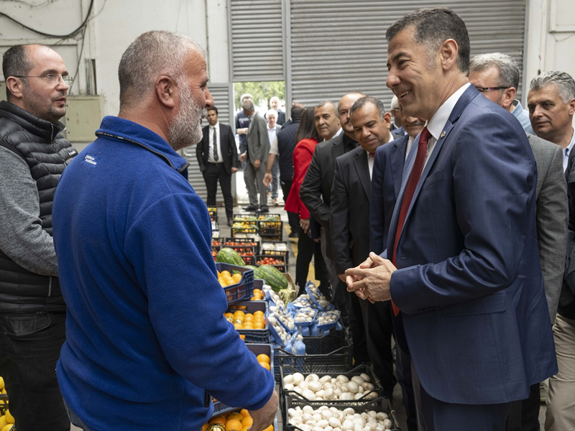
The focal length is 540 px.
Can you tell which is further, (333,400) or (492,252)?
(333,400)

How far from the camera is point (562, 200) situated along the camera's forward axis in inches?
94.5

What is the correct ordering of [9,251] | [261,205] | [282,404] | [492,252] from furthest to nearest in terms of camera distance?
[261,205], [282,404], [9,251], [492,252]

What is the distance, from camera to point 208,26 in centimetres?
1136

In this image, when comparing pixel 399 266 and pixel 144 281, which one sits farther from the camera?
pixel 399 266

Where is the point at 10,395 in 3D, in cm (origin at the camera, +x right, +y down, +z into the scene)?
(-119, 77, 226)

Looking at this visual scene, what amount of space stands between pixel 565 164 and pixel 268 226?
13.0 feet

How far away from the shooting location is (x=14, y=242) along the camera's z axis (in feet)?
6.87

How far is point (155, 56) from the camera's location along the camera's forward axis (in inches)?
55.5

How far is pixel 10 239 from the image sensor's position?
2.09 m

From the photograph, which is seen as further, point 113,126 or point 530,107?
point 530,107

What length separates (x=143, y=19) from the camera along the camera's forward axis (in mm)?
11215

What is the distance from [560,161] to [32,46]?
2.38 meters

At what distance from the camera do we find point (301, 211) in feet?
18.0

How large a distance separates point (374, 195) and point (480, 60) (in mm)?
926

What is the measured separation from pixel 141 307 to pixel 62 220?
1.13 feet

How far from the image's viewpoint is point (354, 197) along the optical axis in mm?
3691

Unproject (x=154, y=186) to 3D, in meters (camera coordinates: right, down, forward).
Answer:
(-0.32, -0.07, 1.30)

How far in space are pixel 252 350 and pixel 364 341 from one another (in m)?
1.22

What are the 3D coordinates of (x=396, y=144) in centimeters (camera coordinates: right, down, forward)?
(57, -37, 283)

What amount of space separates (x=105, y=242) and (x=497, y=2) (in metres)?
12.3

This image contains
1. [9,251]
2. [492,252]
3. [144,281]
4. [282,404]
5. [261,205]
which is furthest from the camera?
[261,205]

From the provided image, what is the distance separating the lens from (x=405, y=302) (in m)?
1.76
